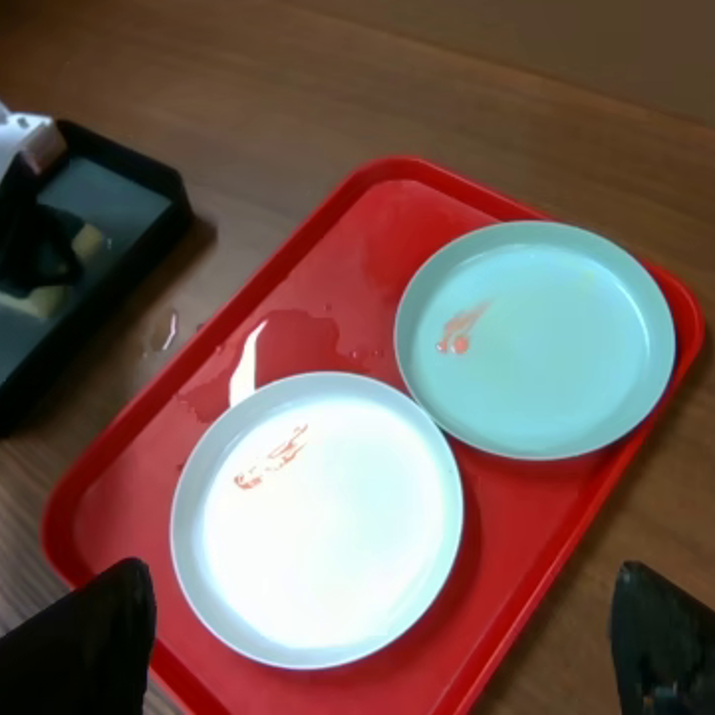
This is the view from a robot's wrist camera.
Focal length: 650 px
Query: Looking at this shot, are the fingertips on the right side of the red tray at (322,290)? Return a boolean.
Result: True
Query: Starting at the red tray at (322,290) in the picture, would you move down or up to reach the white plate at (318,489)?
Result: down
Query: Determine whether a 600 mm forward translation of the gripper moves the fingertips beyond the point level with the red tray at (322,290). Return a boolean.
Result: True
Query: is the claw on the right of the white plate at (318,489)? Return a boolean.
Result: True
